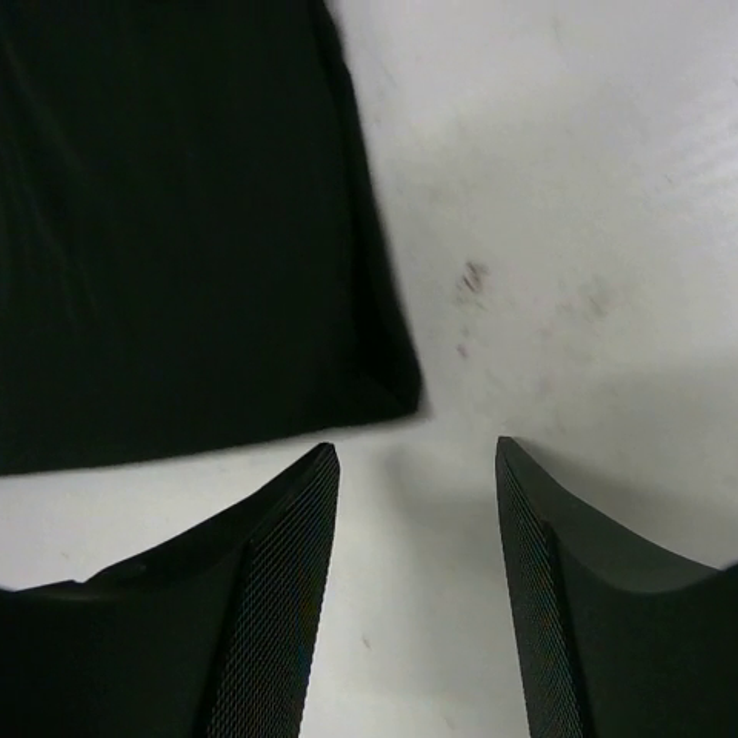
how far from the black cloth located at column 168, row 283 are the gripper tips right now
Estimated at 0.126 m.
